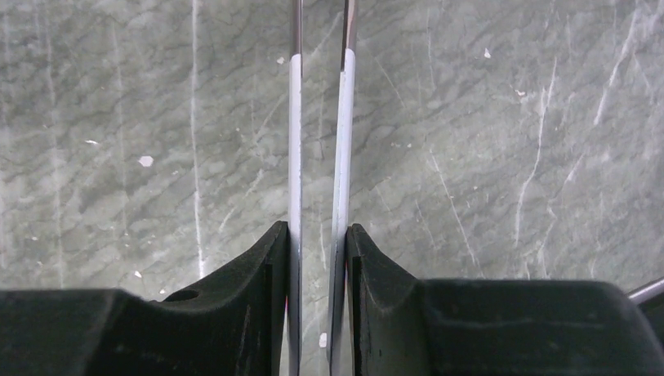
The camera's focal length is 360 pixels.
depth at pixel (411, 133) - 0.229m
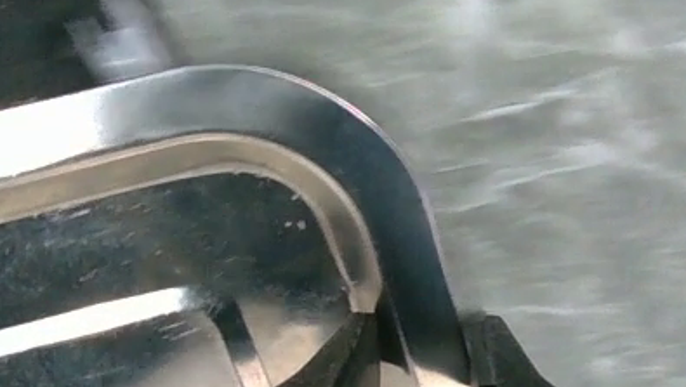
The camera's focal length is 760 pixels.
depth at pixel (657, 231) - 0.140m
